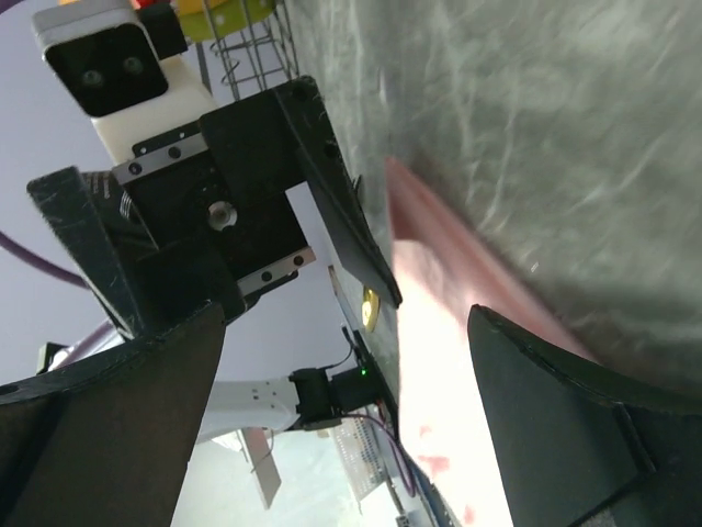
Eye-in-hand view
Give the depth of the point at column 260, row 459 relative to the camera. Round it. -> Somewhere near 118 centimetres.
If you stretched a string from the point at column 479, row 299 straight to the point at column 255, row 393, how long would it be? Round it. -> I get 47 centimetres.
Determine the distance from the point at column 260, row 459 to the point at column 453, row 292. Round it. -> It's about 114 centimetres.
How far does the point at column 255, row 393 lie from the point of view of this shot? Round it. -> The camera is 58 centimetres from the point at column 255, row 393.
